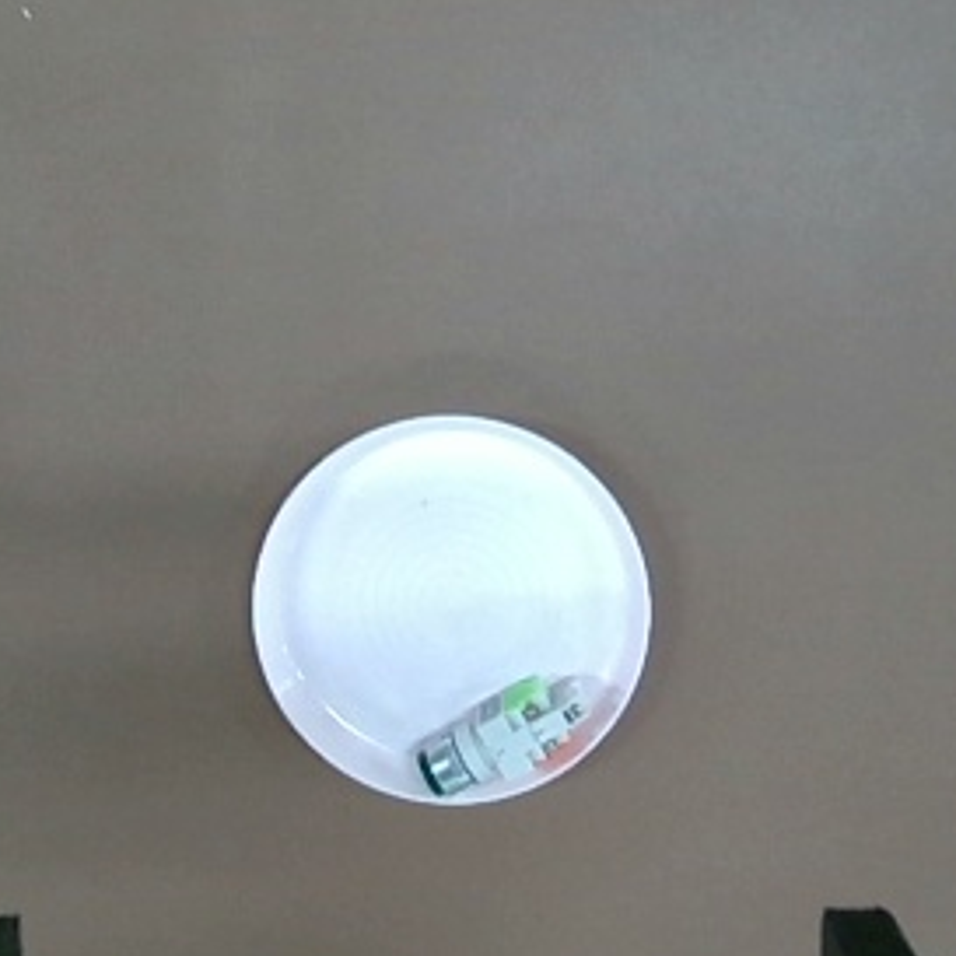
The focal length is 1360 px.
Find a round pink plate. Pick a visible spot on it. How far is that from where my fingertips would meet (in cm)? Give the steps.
Where the fingertips would meet: pixel (422, 940), depth ≈ 16.4 cm
Round pink plate: pixel (404, 530), depth ≈ 64.2 cm
Forward = object depth - fingertip depth = 64.2 - 16.4 = 47.8 cm
Right of the fingertips ≈ -4.0 cm
Down from the fingertips ≈ -2.0 cm
Total distance = sqrt(forward^2 + right^2 + down^2) = sqrt(47.8^2 + (-4.0)^2 + (-2.0)^2) = 48.0 cm
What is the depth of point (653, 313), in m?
0.629
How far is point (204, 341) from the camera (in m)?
0.635
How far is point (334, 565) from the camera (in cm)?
64.4
